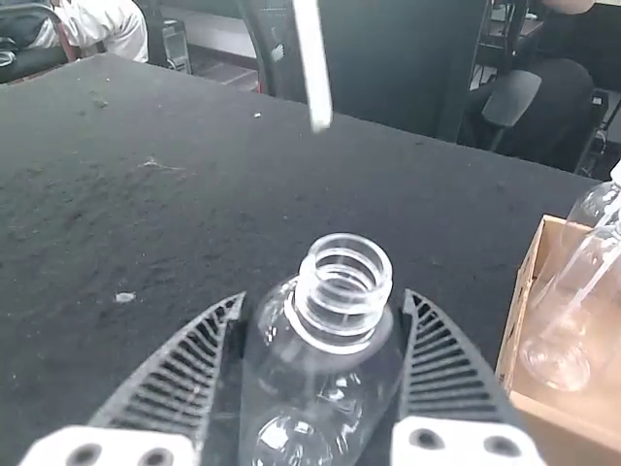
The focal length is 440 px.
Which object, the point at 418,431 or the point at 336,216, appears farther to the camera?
the point at 336,216

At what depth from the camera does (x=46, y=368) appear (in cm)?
25.9

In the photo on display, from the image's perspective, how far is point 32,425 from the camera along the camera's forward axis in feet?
0.76

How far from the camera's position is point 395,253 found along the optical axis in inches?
12.85

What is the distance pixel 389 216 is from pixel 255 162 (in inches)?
5.73

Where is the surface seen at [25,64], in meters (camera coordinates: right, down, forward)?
(-0.841, -0.489, 1.329)

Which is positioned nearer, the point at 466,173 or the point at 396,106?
the point at 466,173

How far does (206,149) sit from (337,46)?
17.02 inches

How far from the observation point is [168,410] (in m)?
0.09

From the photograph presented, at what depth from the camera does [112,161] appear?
0.44 meters

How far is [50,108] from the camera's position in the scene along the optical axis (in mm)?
539

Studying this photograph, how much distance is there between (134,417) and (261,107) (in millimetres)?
481

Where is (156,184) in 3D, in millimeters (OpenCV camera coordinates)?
(-135, -38, 402)

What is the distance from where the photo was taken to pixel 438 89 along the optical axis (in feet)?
2.34

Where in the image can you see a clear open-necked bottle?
[325, 360]

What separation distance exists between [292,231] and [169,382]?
0.26 meters

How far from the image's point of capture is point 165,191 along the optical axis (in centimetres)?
39.4

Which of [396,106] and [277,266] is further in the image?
[396,106]
